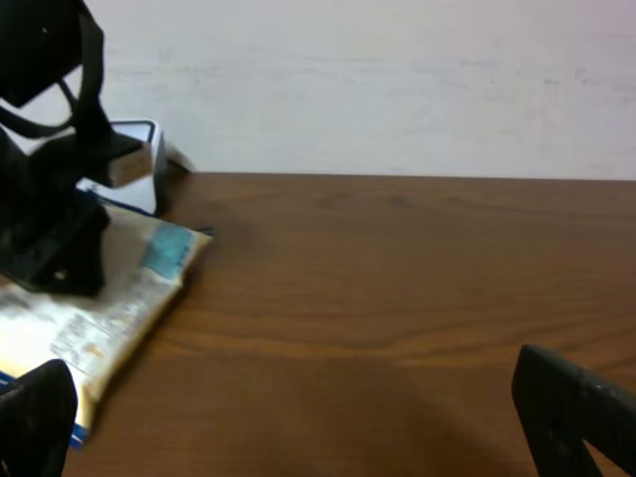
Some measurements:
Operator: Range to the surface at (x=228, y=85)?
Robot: 0.549 m.
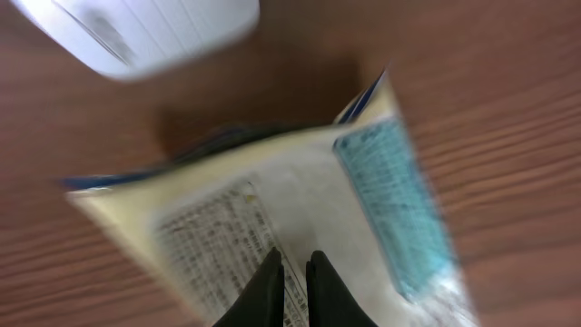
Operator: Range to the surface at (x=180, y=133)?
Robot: 0.154 m.
